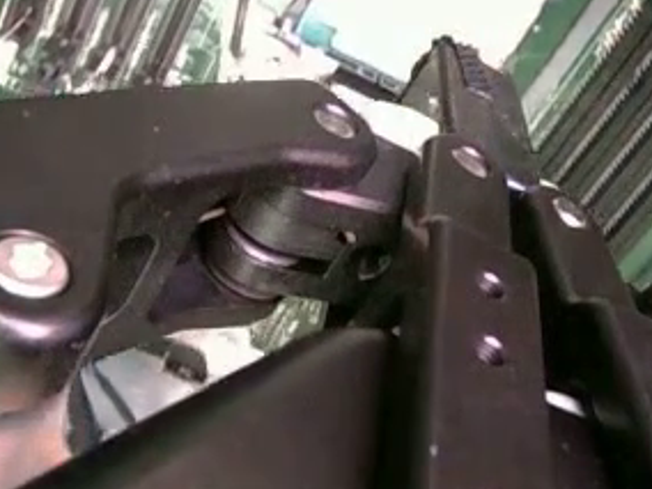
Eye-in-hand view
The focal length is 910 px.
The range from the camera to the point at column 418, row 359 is 81 mm.
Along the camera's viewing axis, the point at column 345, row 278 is 119 mm out.
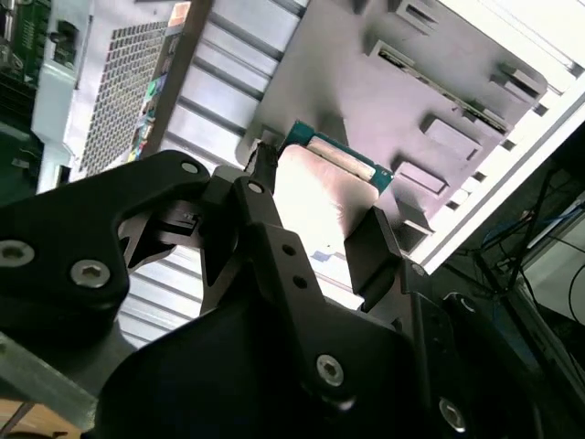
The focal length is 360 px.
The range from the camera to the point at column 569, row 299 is 1387 mm.
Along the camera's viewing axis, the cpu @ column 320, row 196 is 147 mm out.
